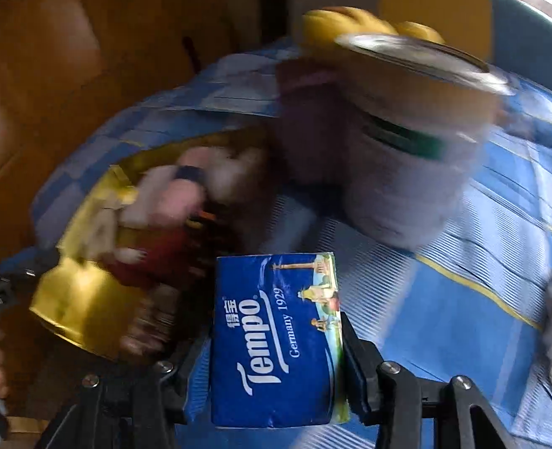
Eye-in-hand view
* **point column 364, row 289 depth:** 199 millimetres
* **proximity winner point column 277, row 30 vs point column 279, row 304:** point column 279, row 304
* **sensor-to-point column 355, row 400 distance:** 70 millimetres
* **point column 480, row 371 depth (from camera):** 132 millimetres
